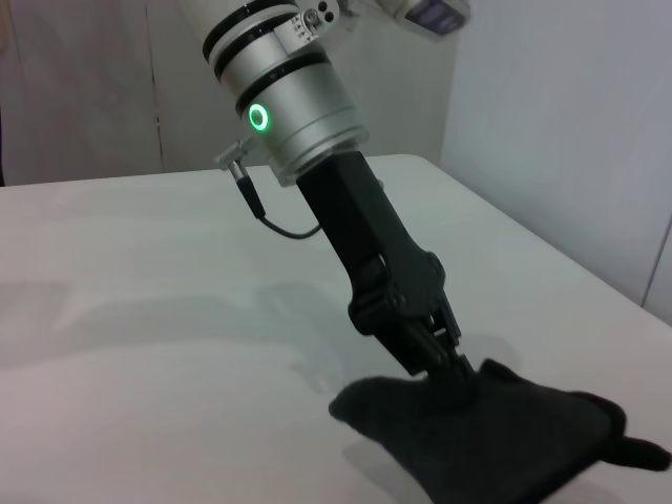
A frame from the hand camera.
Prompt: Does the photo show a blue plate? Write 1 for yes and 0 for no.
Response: 0

